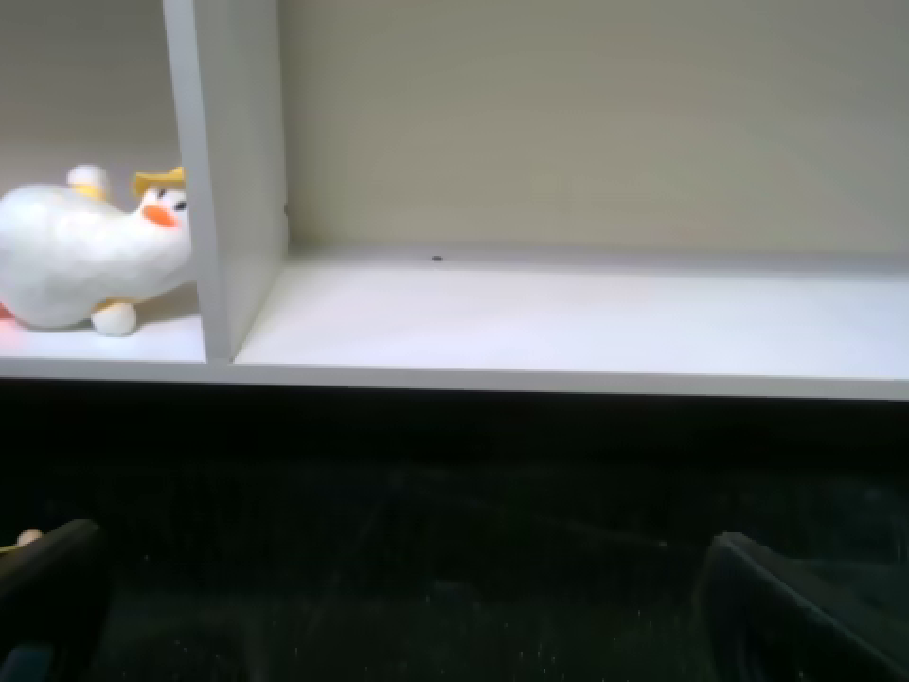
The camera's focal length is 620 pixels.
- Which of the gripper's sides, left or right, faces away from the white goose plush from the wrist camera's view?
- Right.
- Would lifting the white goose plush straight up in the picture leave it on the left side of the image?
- Yes.
